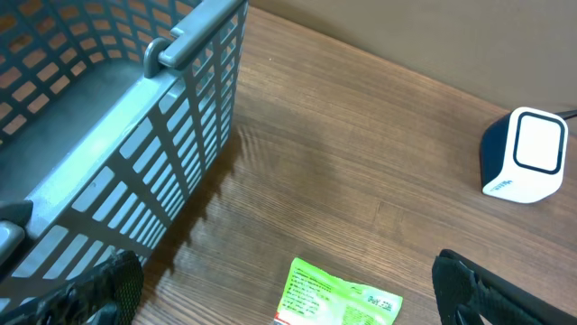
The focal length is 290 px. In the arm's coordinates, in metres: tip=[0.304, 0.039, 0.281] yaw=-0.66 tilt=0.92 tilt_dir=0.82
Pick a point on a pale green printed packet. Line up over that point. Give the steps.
Pale green printed packet: pixel (323, 301)
Spot straight below the gripper: (257, 296)
Error right in the picture: about 0.076 m
Error up in the picture: about -0.004 m
Picture right, in the arm's axes = (cos(yaw), sin(yaw)) = (cos(-0.66), sin(-0.66)) = (0.790, -0.613)
Picture up, in the arm's axes = (-sin(yaw), cos(yaw)) = (0.613, 0.790)
Move = error right * picture right + error up * picture up = 0.076 * (0.790, -0.613) + (-0.004) * (0.613, 0.790) = (0.058, -0.050) m
New position = tip + move = (0.304, 0.039) + (0.058, -0.050) = (0.362, -0.011) m
Distance to move = sqrt(0.058^2 + (-0.050)^2) = 0.077 m
Lined up to begin with (within 0.02 m)? 0.077 >= 0.02, so no
